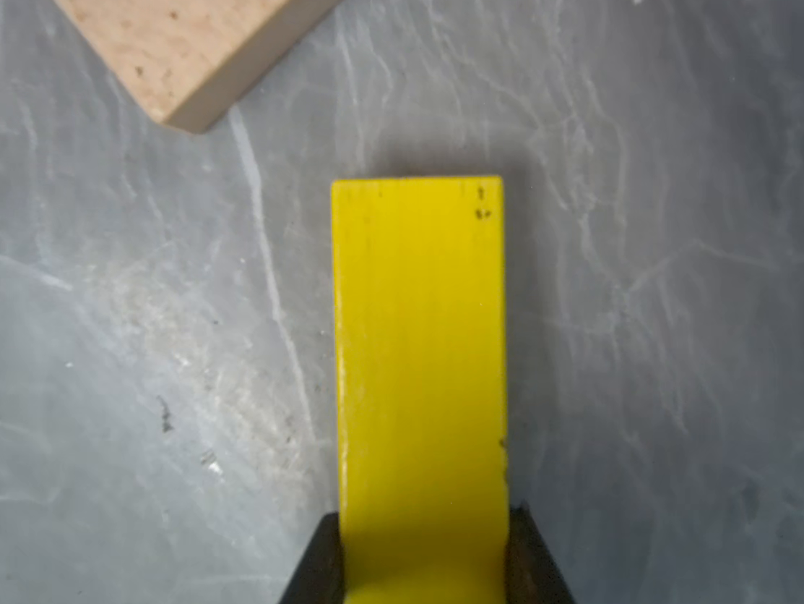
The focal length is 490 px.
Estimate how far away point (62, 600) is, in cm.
10.9
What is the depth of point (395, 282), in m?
0.081
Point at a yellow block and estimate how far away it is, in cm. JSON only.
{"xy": [418, 231], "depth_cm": 8.2}
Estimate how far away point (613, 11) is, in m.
0.096
